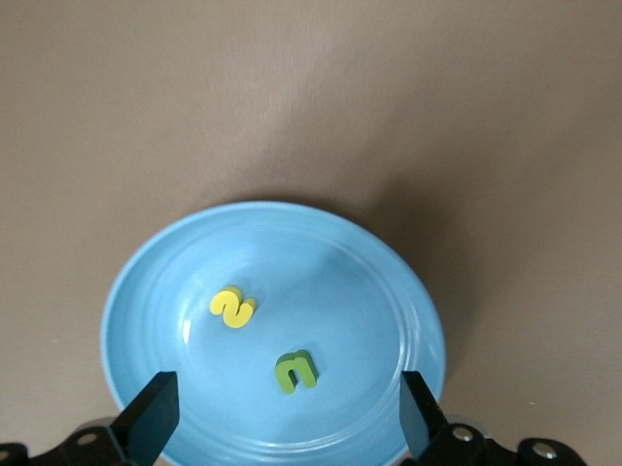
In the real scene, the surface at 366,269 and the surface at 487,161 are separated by 9 cm, point to point.
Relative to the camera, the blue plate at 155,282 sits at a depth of 22 cm.
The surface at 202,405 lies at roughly 25 cm from the camera.
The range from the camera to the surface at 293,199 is 21 cm.
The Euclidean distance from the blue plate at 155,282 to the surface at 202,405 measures 9 cm.
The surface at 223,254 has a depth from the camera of 22 cm.
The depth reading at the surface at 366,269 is 21 cm.
